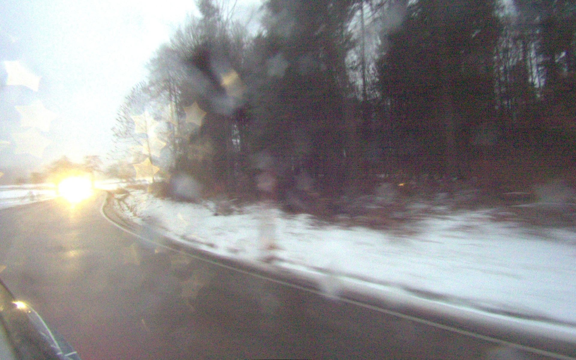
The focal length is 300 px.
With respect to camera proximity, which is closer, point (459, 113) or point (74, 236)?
point (74, 236)

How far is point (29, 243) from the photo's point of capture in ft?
26.1

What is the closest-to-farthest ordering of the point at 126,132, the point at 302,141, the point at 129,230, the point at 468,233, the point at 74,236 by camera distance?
the point at 468,233 → the point at 74,236 → the point at 129,230 → the point at 302,141 → the point at 126,132

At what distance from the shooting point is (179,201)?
70.8ft

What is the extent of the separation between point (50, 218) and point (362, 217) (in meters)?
14.3

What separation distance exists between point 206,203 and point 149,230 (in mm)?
6841

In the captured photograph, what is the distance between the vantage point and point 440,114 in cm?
1834

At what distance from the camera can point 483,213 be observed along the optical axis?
10.8m

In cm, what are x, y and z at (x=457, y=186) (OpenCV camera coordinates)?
(861, 37, 1478)

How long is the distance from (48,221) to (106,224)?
3.34 metres

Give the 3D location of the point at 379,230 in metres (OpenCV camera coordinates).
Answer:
(2.66, 1.40, 8.35)

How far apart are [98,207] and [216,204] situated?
373 inches

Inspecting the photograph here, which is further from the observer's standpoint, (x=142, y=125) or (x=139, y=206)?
(x=142, y=125)

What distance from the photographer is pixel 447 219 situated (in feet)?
32.7

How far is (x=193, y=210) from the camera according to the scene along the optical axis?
626 inches

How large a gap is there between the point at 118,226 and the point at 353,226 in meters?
8.82

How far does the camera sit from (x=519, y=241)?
6784 mm

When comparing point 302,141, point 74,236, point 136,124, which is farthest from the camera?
point 136,124

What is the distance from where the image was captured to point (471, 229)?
27.2 ft

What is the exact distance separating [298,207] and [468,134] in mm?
15305

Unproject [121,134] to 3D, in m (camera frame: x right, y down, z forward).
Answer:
(-17.58, -4.67, 32.55)

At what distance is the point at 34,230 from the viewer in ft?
34.0

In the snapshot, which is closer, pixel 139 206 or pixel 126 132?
pixel 139 206
